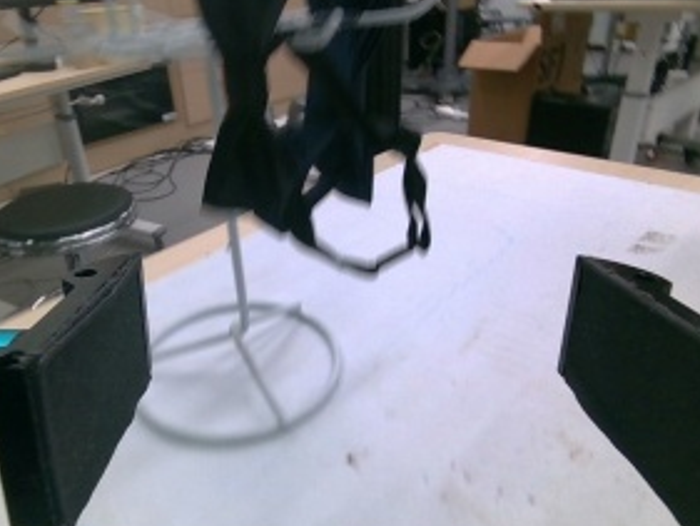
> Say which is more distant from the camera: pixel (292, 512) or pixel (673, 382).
Pixel (292, 512), I'd say.
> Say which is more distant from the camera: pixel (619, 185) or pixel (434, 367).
Pixel (619, 185), I'd say.
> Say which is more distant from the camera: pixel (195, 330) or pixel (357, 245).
Pixel (357, 245), I'd say.
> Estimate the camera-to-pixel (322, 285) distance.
Depth: 43.9 centimeters.
